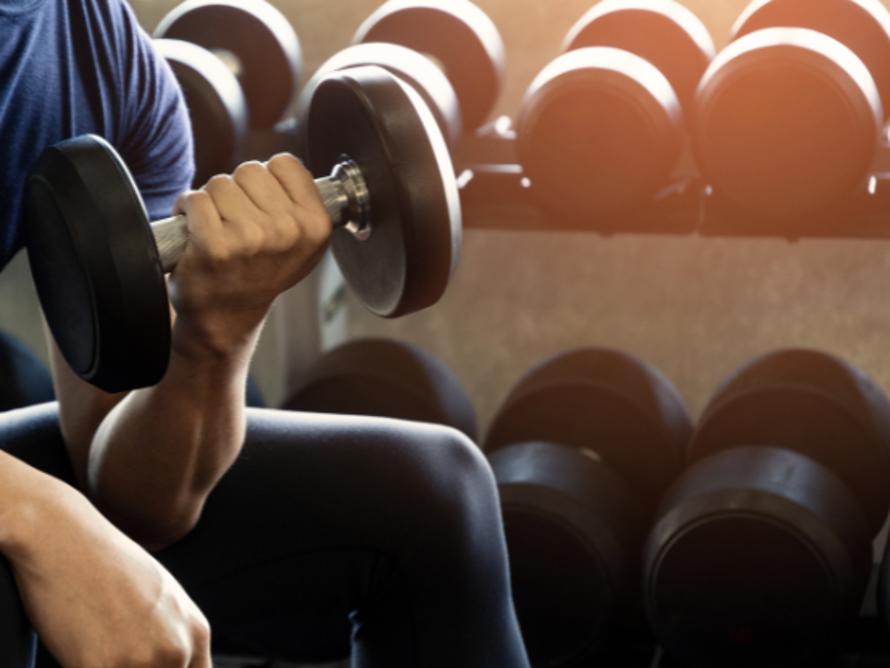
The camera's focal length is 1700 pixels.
distance from camera to the dumbbell weight plate at pixel column 97, row 267?

approx. 108.8 cm

how long is the dumbbell weight plate at pixel column 97, row 267 actually, not in the image

approx. 16.5 cm

